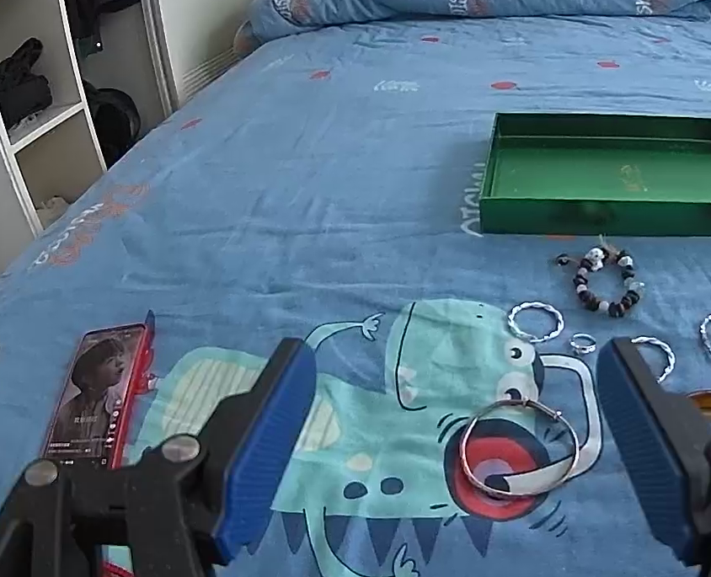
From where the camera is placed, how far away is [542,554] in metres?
0.23

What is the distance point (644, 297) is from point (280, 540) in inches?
11.86

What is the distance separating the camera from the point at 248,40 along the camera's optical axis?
1440 millimetres

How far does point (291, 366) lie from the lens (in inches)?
4.32

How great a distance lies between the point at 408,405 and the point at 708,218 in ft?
0.97

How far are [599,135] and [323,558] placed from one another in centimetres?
53.8

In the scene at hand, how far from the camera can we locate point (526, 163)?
529mm

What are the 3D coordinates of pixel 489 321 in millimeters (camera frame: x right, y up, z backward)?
(95, -25, -364)

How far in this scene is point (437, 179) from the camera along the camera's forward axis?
534 mm

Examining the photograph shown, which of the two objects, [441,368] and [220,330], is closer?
[441,368]

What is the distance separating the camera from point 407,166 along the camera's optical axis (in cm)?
57.1

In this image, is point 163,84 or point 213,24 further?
point 213,24

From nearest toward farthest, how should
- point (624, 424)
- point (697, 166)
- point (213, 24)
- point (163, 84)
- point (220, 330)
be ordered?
1. point (624, 424)
2. point (220, 330)
3. point (697, 166)
4. point (163, 84)
5. point (213, 24)

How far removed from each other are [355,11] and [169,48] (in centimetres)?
59.1

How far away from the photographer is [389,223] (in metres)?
0.48

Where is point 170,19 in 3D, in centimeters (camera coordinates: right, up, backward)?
(-61.1, 78.9, -137.8)

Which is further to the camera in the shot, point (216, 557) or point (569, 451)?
point (569, 451)

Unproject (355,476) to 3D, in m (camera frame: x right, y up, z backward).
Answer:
(-0.004, -0.112, -0.296)

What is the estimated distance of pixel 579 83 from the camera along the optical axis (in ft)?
2.40

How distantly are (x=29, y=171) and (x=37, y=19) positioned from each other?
1.572ft

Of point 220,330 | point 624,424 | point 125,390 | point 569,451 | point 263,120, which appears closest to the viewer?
point 624,424

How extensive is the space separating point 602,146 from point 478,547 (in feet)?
1.56

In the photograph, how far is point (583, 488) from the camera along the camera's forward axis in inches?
10.10
